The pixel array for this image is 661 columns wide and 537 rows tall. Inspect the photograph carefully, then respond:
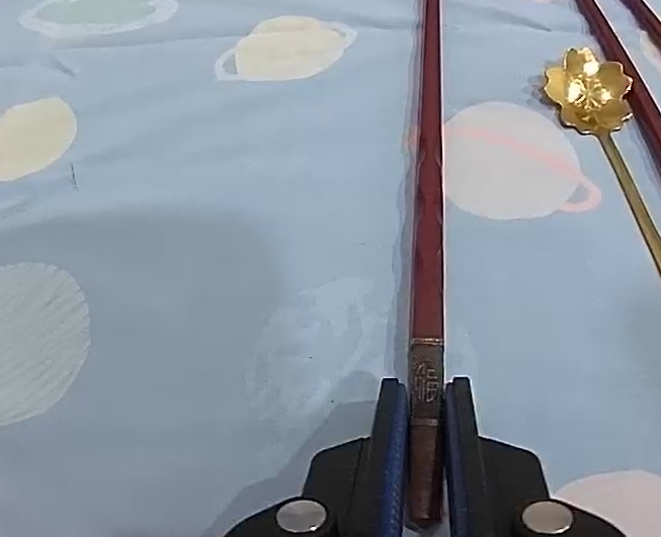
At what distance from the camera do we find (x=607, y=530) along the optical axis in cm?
6.9

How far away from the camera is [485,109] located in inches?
6.77

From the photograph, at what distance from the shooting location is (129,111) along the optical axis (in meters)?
0.18

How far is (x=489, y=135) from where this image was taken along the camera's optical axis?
0.547 feet

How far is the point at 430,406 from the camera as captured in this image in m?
0.12

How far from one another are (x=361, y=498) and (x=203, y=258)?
85 mm

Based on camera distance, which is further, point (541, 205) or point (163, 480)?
point (541, 205)

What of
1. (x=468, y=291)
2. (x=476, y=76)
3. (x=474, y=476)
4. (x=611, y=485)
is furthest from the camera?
(x=476, y=76)

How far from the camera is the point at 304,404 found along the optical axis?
0.13 m

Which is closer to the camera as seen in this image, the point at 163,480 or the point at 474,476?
the point at 474,476

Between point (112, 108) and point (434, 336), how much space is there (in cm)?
12.3

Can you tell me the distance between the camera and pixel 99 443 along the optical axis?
0.431ft

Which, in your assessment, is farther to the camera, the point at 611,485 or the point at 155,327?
the point at 155,327

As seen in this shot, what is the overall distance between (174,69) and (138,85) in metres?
0.01

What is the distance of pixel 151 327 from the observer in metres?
0.14

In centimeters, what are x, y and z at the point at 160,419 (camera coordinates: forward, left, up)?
(13.4, 3.9, -3.4)

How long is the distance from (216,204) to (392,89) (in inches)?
2.46

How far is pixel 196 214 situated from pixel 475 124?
0.08 metres

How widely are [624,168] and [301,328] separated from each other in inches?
3.87

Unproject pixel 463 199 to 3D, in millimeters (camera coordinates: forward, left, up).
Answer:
(156, -34, 18)

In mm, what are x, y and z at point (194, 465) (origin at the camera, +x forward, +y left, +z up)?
(128, 30, -42)

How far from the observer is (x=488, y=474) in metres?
0.09

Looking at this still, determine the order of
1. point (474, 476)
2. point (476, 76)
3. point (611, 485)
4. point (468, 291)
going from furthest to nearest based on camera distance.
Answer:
point (476, 76) → point (468, 291) → point (611, 485) → point (474, 476)
